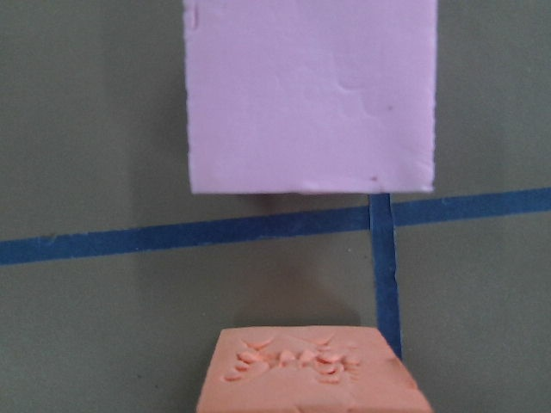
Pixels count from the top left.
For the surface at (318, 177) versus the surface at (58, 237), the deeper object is the surface at (58, 237).
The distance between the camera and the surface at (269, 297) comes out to 0.165 metres.
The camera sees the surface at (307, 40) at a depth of 0.098 metres.
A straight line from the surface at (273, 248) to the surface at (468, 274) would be 0.083 metres long.
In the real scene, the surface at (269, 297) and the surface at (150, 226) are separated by 0.056 metres, point to point.
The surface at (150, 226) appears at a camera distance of 0.159 metres.
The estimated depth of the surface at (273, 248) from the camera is 0.163 metres.
